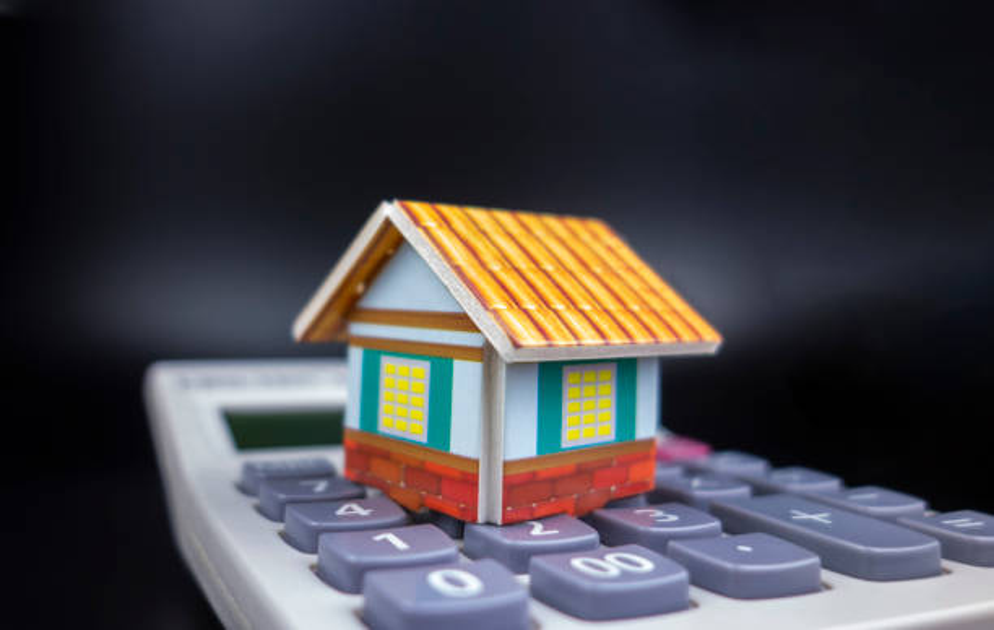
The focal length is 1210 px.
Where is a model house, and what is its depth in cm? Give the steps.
Position in the image: (499, 358)
Endpoints: (301, 315), (658, 393)
Size in pixels = √((658 − 301)² + (393 − 315)²) = 365 px
Physical size ≈ 3.9 cm
Distance from the camera = focal length × physical size / size in pixels = 1210 × 3.9 / 365 = 12.9 cm
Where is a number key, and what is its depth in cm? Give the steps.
Position in the image: (609, 583)
Endpoints: (531, 580), (689, 586)
Size in pixels = √((689 − 531)² + (586 − 580)²) = 158 px
Physical size ≈ 1.4 cm
Distance from the camera = focal length × physical size / size in pixels = 1210 × 1.4 / 158 = 10.7 cm
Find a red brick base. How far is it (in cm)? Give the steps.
Position in the image: (577, 479)
Endpoints: (504, 497), (655, 461)
Size in pixels = √((655 − 504)² + (497 − 461)²) = 155 px
Physical size ≈ 1.6 cm
Distance from the camera = focal length × physical size / size in pixels = 1210 × 1.6 / 155 = 12.5 cm
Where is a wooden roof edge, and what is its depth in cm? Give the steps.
Position in the image: (611, 351)
Endpoints: (501, 356), (720, 348)
Size in pixels = √((720 − 501)² + (356 − 348)²) = 219 px
Physical size ≈ 2.2 cm
Distance from the camera = focal length × physical size / size in pixels = 1210 × 2.2 / 219 = 12.2 cm
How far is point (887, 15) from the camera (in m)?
0.170
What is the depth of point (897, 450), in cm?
16.7
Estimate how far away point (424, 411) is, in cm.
13.0
